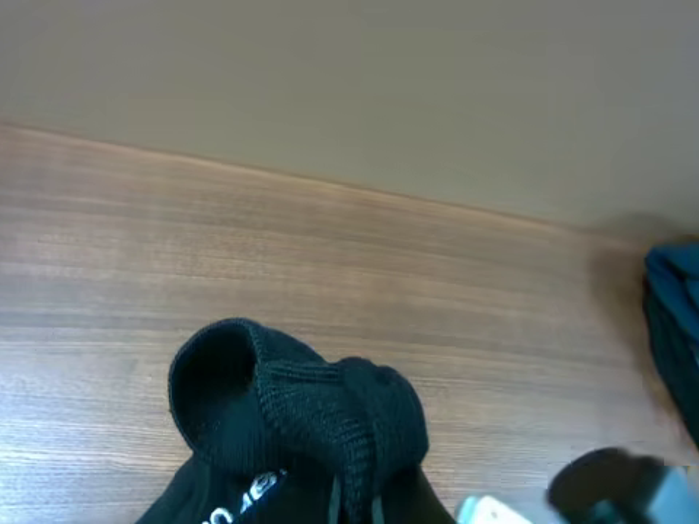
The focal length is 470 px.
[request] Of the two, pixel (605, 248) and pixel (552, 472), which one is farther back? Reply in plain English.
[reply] Depth comparison of pixel (605, 248) and pixel (552, 472): the farther is pixel (605, 248).
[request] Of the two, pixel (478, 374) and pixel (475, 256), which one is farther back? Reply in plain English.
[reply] Depth comparison of pixel (478, 374) and pixel (475, 256): the farther is pixel (475, 256).
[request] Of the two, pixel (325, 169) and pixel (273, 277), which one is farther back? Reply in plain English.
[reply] Depth comparison of pixel (325, 169) and pixel (273, 277): the farther is pixel (325, 169).
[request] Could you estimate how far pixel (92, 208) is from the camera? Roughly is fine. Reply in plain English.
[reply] The image puts pixel (92, 208) at a depth of 22 in.
